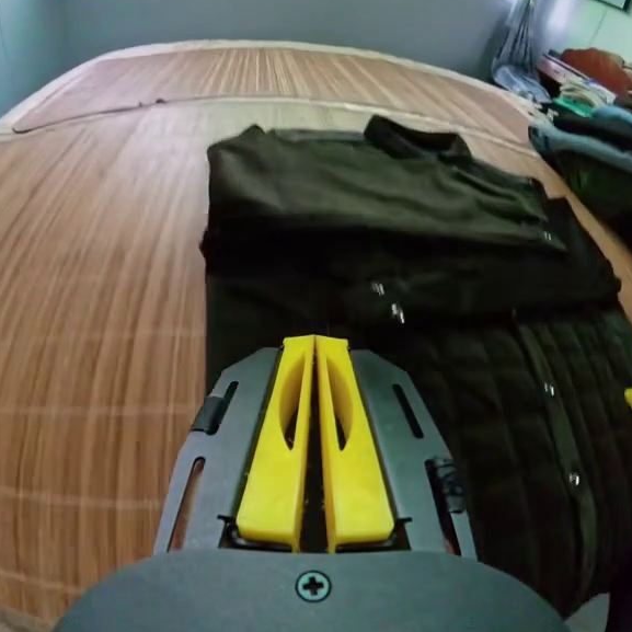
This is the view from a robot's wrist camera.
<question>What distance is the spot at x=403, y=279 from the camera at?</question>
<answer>36.6 cm</answer>
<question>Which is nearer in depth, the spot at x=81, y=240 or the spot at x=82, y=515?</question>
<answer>the spot at x=82, y=515</answer>
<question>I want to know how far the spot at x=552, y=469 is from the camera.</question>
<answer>27.3 cm</answer>
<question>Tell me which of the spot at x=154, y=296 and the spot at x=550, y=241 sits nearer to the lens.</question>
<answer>the spot at x=154, y=296</answer>
